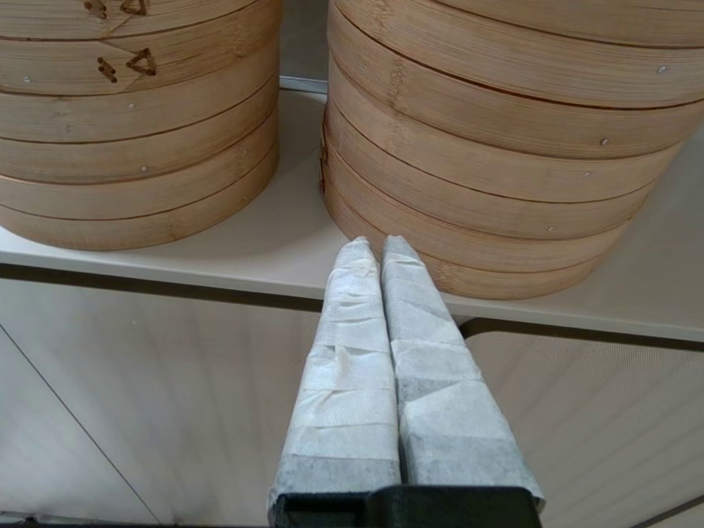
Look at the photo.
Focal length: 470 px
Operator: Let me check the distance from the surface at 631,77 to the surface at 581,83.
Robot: Around 21 mm
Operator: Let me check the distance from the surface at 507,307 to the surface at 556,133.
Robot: Around 130 mm
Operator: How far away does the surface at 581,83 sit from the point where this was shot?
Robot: Around 213 mm
